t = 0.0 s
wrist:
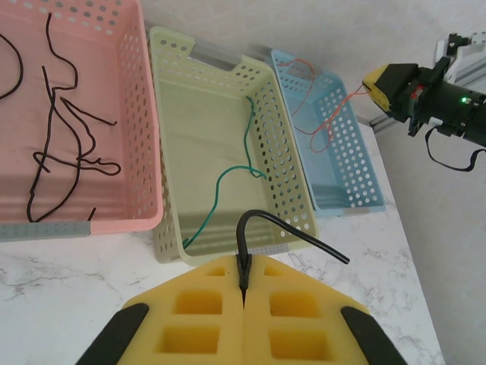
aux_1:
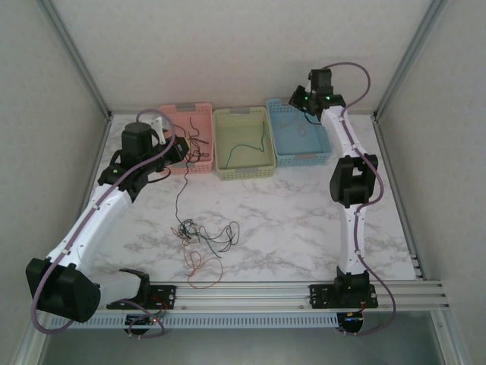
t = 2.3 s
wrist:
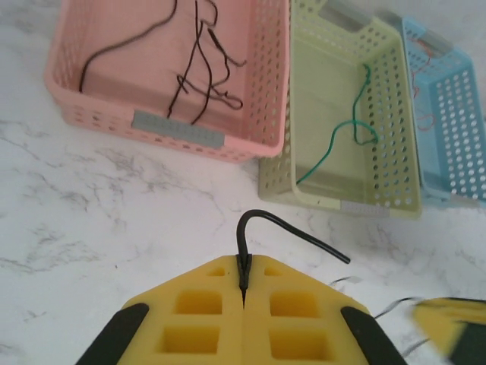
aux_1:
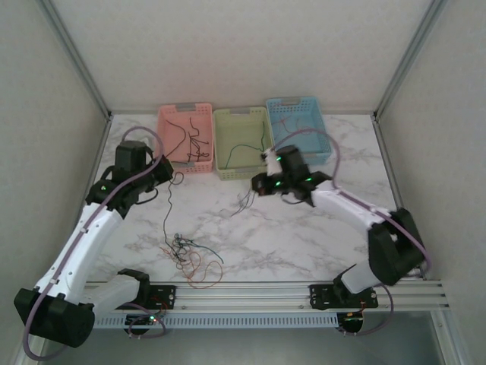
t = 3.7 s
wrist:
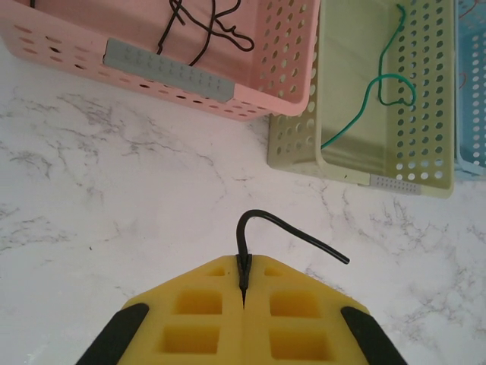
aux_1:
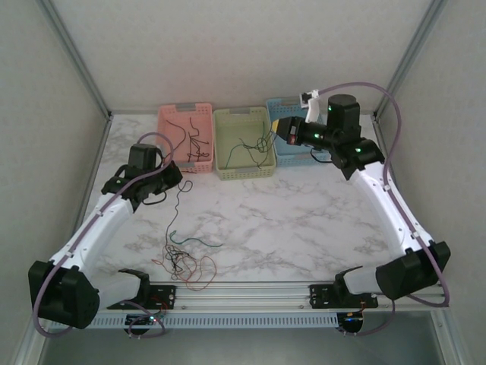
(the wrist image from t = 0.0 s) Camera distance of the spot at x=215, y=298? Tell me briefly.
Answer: Around 0.071 m.
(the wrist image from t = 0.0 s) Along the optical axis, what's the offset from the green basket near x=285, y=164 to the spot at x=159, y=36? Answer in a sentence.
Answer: My estimate is -0.086 m.
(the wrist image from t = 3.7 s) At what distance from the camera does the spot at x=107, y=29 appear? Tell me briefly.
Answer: Roughly 0.234 m from the viewpoint.
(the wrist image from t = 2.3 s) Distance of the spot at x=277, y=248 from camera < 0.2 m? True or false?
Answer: false
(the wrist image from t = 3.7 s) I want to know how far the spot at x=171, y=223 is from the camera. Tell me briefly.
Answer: Depth: 0.255 m.
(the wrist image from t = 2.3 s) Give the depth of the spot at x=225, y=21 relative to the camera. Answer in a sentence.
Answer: Its depth is about 0.399 m.
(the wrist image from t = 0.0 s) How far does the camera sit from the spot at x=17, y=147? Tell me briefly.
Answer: Estimated at 0.300 m.
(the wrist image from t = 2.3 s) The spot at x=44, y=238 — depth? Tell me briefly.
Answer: Maybe 0.259 m.
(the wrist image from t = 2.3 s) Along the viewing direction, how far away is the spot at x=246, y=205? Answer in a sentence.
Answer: I'd say 0.360 m.
